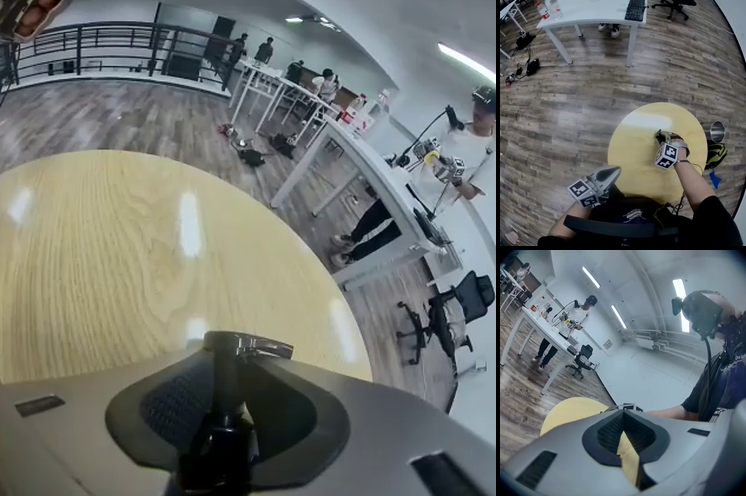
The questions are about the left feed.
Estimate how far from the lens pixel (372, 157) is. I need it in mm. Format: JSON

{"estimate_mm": 822}

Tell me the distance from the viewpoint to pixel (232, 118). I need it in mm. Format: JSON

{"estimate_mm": 2206}

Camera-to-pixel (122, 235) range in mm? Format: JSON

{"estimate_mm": 149}

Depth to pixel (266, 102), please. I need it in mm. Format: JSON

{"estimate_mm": 3334}

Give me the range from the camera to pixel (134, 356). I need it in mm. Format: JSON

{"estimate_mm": 112}

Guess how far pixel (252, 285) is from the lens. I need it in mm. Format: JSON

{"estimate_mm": 185}

